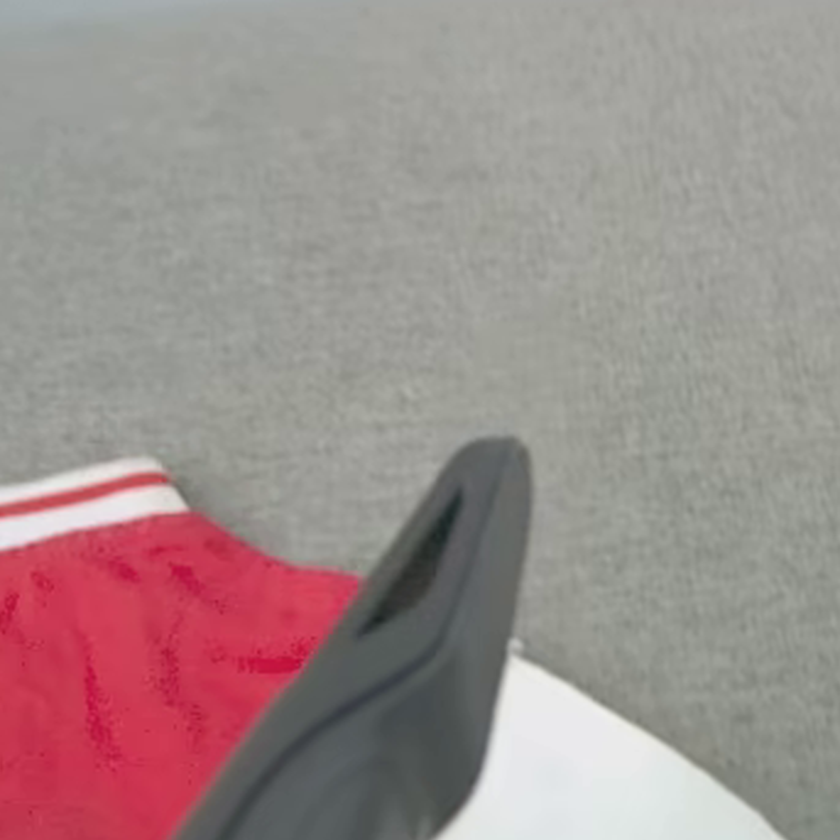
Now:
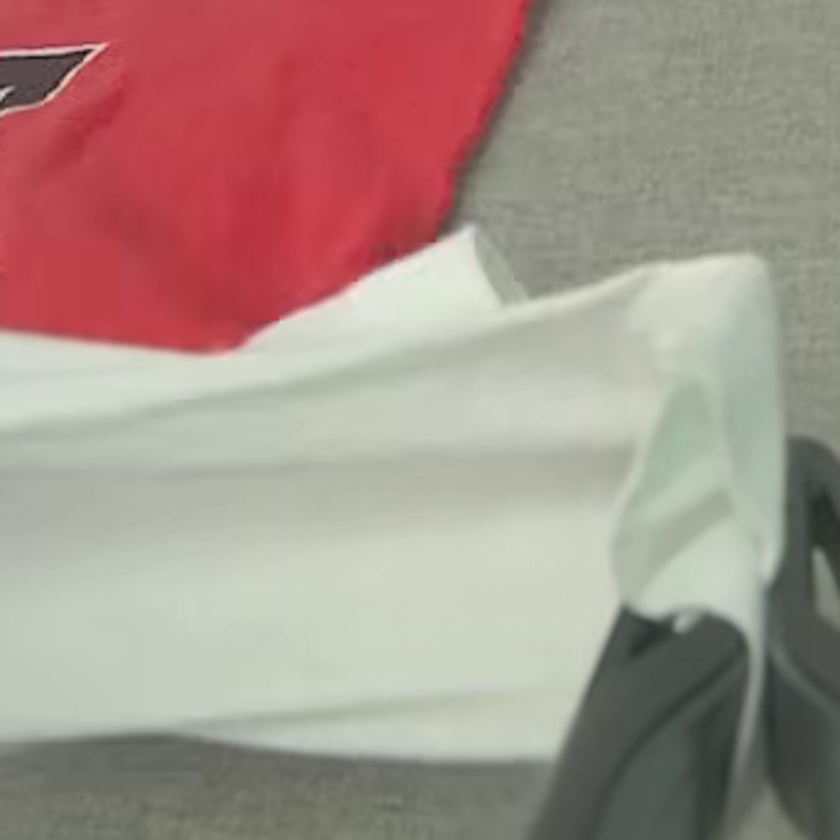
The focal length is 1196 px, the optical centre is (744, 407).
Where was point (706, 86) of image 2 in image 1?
[331, 292]
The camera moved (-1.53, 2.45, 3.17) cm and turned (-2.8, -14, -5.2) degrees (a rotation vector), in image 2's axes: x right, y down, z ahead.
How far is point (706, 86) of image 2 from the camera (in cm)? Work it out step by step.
Match in image 1: (331, 292)
Lens distortion: small
With the camera's turn undone = (331, 292) rotated by (2.8, 14, 5.2) degrees = (650, 217)
Disparity in y = 217 − 86 = 131 px
Pixels from centre = 217 − 407 = -190 px
Depth = (focal length × move down − pixels from centre × move ahead) / disparity = (1196 × 2.45 − (-190) × 3.17) / 131 = (2930.2 − (-602.3)) / 131 = 3532.5 / 131 = 27.0 cm
